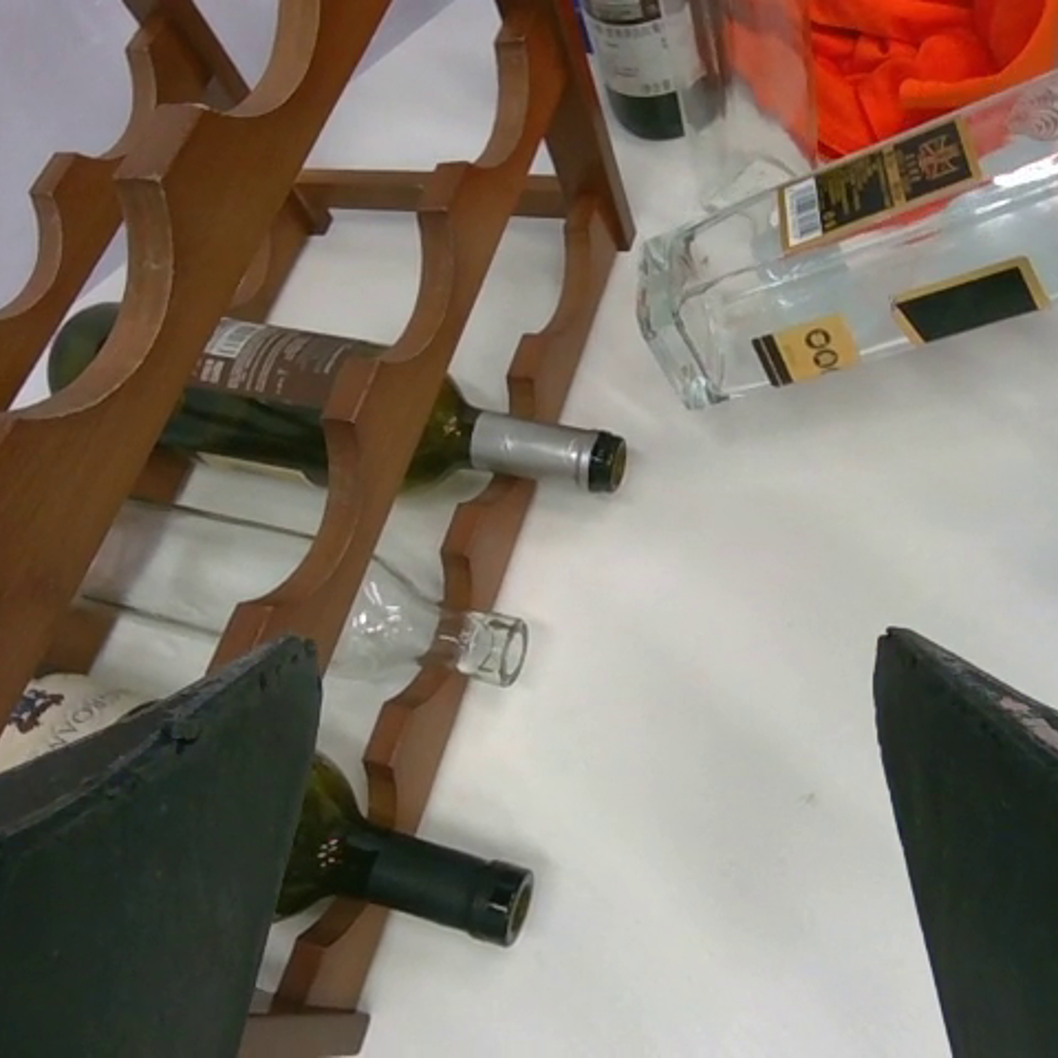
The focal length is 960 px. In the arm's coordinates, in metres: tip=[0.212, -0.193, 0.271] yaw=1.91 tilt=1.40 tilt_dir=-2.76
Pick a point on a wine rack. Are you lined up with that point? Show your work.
Wine rack: at (3, 501)
Spot straight below the gripper: (763, 895)
Gap right in the image ≈ -0.137 m
Gap up in the image ≈ 0.053 m
Image right, in the arm's axes = (cos(yaw), sin(yaw)) = (cos(1.91), sin(1.91)) = (-0.333, 0.943)
Image up, in the arm's axes = (-sin(yaw), cos(yaw)) = (-0.943, -0.333)
Move = gap right · image right + gap up · image up = -0.137 · (-0.333, 0.943) + 0.053 · (-0.943, -0.333) = (-0.004, -0.147) m
Target = tip + move = (0.212, -0.193) + (-0.004, -0.147) = (0.208, -0.340) m
Distance to move = √((-0.004)² + (-0.147)²) = 0.147 m
Lined up (within 0.02 m)? 0.147 ≥ 0.02, so no
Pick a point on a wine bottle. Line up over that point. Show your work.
Wine bottle: at (256, 395)
Spot straight below the gripper: (763, 895)
Gap right in the image ≈ -0.204 m
Gap up in the image ≈ 0.212 m
Image right, in the arm's axes = (cos(yaw), sin(yaw)) = (cos(1.91), sin(1.91)) = (-0.333, 0.943)
Image up, in the arm's axes = (-sin(yaw), cos(yaw)) = (-0.943, -0.333)
Move = gap right · image right + gap up · image up = -0.204 · (-0.333, 0.943) + 0.212 · (-0.943, -0.333) = (-0.132, -0.263) m
Target = tip + move = (0.212, -0.193) + (-0.132, -0.263) = (0.080, -0.456) m
Distance to move = √((-0.132)² + (-0.263)²) = 0.294 m
Lined up already (within 0.02 m)? 0.294 ≥ 0.02, so no
